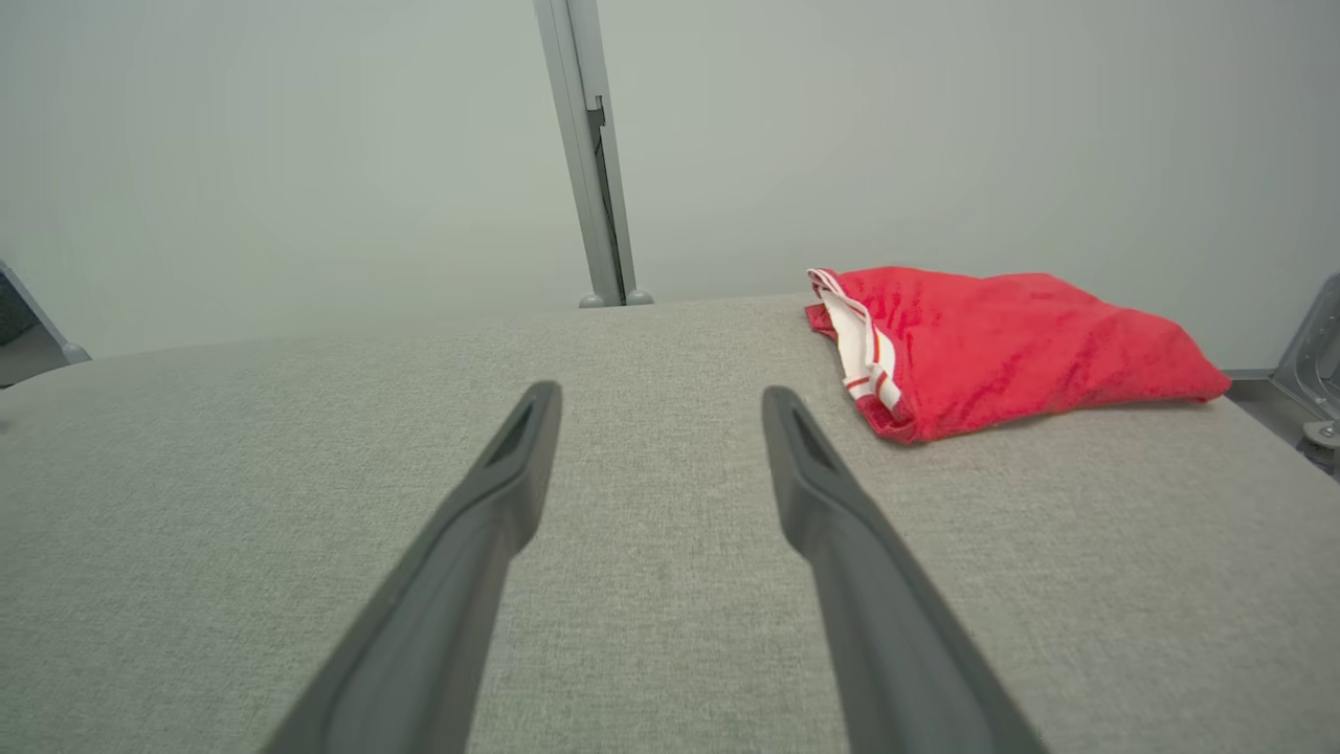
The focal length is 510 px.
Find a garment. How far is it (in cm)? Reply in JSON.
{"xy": [975, 352], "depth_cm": 28.9}
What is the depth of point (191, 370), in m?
0.440
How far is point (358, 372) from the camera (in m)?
0.387
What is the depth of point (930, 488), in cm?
24.1
